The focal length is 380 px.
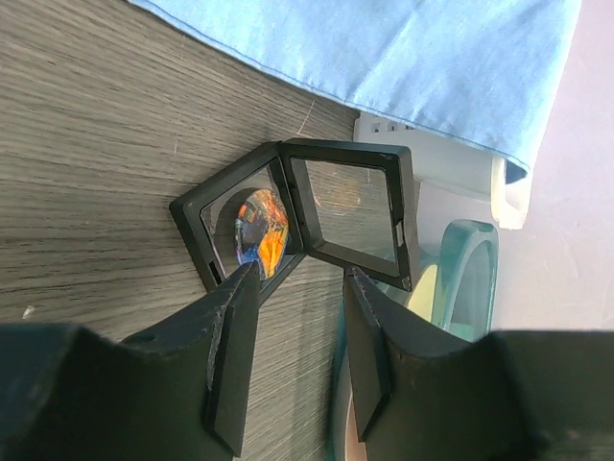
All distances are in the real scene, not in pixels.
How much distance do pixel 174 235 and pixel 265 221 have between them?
0.043 m

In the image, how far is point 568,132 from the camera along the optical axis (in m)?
0.397

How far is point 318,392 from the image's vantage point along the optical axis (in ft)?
0.898

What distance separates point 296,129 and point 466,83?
0.300 ft

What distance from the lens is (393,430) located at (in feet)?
0.229

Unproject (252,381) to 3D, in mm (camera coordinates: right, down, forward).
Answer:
(-31, 84, 208)

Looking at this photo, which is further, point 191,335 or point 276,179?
point 276,179

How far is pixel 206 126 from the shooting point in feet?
0.530

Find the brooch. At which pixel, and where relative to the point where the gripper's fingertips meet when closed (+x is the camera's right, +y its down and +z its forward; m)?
(258, 230), offset (-0.020, -0.018, 0.025)

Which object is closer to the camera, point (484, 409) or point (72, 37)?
point (484, 409)

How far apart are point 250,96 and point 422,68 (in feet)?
0.278

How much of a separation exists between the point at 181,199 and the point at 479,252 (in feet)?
1.127

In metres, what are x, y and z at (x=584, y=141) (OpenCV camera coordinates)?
(0.290, -0.093, 0.389)

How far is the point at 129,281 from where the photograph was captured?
5.49 inches

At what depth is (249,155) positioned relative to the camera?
181mm

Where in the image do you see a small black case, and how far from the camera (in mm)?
[341, 152], 163 mm

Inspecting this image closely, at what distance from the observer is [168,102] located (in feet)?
0.475

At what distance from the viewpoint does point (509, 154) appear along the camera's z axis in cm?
18.3

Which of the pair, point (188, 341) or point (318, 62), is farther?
point (318, 62)
